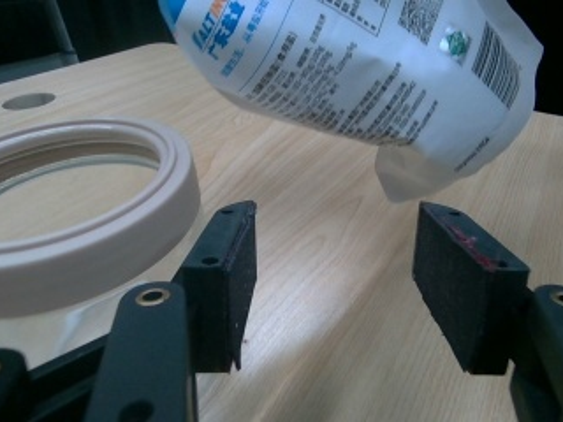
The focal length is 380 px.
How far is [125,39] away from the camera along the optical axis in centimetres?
184.6

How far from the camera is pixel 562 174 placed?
10.77 inches

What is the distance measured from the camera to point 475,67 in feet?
0.484

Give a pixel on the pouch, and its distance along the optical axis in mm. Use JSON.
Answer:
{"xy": [366, 80], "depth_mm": 136}

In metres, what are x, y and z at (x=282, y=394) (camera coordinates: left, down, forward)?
(0.000, 0.073, 0.152)

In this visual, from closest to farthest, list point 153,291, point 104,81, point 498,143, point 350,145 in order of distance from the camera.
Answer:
point 153,291 < point 498,143 < point 350,145 < point 104,81

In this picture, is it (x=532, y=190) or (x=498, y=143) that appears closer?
(x=498, y=143)

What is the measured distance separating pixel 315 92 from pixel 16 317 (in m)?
0.110

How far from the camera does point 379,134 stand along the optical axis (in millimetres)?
151

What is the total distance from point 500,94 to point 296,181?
0.149 meters

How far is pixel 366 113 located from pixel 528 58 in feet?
0.292

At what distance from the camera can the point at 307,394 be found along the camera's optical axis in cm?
15.1

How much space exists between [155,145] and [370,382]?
0.123 metres

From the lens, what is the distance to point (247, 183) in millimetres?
276

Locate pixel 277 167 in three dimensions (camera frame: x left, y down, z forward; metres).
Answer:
(0.003, -0.033, 0.293)

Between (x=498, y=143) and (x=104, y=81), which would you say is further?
(x=104, y=81)

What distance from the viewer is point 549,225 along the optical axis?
22.8 centimetres

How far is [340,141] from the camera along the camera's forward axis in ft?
1.068
